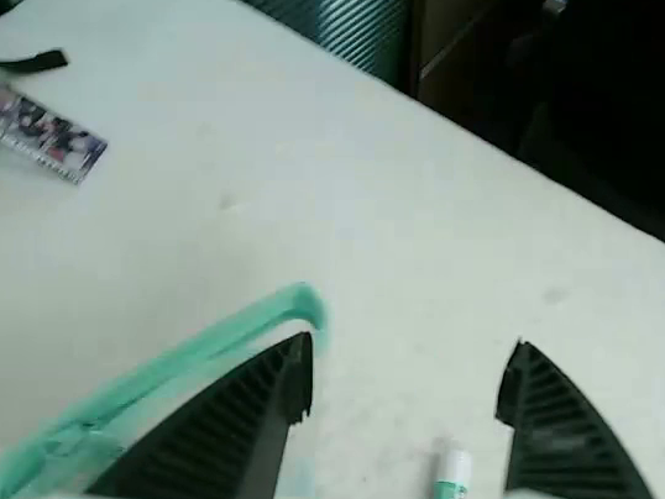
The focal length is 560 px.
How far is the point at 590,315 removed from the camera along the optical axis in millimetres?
422

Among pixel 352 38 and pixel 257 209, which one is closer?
pixel 257 209

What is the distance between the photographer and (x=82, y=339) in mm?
402

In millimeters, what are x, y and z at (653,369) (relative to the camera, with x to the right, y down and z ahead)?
(235, 88, 401)

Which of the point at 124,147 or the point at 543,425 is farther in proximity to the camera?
the point at 124,147

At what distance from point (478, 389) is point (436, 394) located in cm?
3.1

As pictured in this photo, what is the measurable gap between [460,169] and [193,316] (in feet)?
0.847

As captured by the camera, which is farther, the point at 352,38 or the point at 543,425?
the point at 352,38

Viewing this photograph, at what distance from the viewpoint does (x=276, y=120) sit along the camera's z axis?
0.512 meters

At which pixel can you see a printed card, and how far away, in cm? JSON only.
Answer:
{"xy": [35, 130], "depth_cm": 46.3}

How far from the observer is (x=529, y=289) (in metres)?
0.432

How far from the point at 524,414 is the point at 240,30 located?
0.542 metres

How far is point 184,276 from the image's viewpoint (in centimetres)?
43.1

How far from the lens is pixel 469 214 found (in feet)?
1.532

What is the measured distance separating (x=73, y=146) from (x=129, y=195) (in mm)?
64

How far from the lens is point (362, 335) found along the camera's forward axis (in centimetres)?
41.0

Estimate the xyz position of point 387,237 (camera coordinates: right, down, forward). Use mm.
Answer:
(45, -10, 454)

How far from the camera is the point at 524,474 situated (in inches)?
3.32
